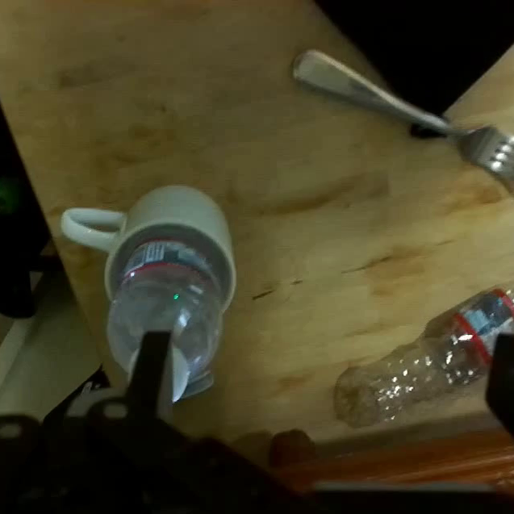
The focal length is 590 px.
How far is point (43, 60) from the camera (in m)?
0.40
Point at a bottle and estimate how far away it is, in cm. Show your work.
Location: (436, 364)
Opposite edges: (442, 314), (477, 378)
Size in pixels = sqrt((477 - 442)^2 + (378 - 314)^2) = 73 px
True size ≈ 5.7 cm
Depth = focal length * true size / size in pixels = 590 * 5.7 / 73 = 46.1 cm
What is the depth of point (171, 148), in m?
0.43
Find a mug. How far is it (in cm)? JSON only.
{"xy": [177, 215], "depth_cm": 35.4}
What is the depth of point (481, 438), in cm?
39.5
